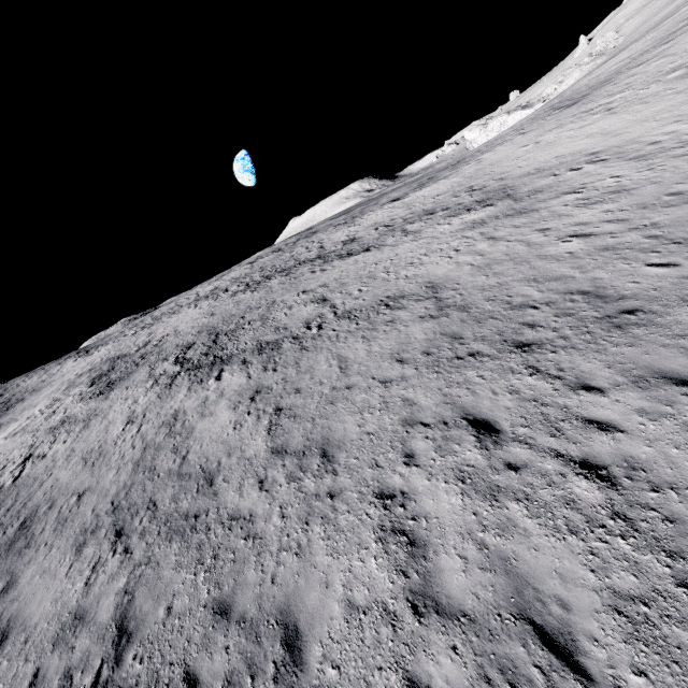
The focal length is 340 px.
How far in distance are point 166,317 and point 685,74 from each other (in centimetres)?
5722

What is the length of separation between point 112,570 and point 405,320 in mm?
12171

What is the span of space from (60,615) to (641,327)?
16201 mm

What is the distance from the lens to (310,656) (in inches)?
227

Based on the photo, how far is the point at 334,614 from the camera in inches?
242

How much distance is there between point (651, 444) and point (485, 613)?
4.36 m

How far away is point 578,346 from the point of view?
906 cm

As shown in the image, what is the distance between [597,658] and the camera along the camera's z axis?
4.52 metres

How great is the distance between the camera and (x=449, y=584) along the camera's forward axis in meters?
5.84

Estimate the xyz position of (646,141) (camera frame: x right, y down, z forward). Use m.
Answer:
(15.63, -10.47, 17.77)

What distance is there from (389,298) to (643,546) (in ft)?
42.1

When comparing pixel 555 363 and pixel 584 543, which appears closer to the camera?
pixel 584 543

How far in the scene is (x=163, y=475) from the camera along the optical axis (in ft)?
39.0

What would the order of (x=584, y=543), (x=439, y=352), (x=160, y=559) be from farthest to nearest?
(x=439, y=352)
(x=160, y=559)
(x=584, y=543)

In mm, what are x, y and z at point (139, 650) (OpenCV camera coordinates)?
(-4151, 6221, 6973)

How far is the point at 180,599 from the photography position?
7590mm

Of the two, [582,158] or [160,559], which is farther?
[582,158]

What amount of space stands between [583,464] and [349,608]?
16.7 ft

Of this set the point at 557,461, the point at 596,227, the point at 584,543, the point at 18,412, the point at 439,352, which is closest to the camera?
the point at 584,543

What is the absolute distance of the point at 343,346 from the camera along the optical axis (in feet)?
47.7

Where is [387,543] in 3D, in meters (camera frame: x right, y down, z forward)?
(0.86, 3.96, 6.83)

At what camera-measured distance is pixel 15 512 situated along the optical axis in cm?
1399
